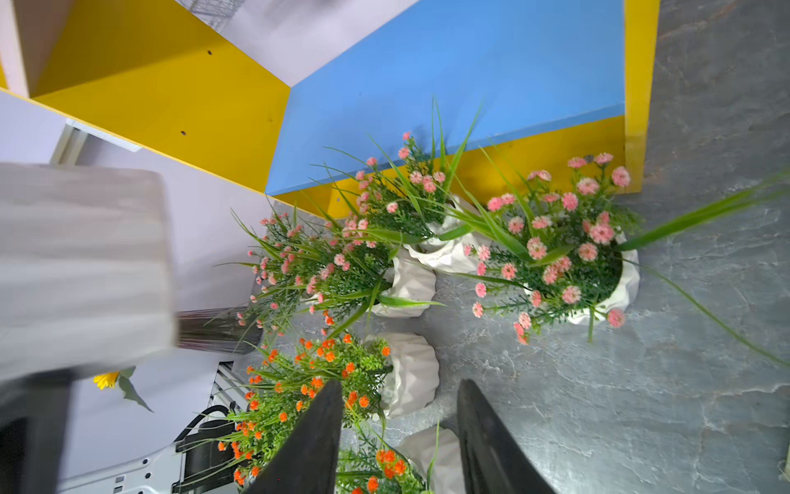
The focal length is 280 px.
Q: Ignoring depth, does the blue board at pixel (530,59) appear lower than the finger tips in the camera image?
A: no
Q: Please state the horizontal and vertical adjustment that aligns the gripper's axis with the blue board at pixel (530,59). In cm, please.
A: 10.1 right, then 10.9 up
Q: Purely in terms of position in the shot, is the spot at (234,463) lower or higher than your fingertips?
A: lower
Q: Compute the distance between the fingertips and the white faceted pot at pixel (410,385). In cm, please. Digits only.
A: 23.4
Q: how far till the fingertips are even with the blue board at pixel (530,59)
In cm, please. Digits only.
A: 18.6
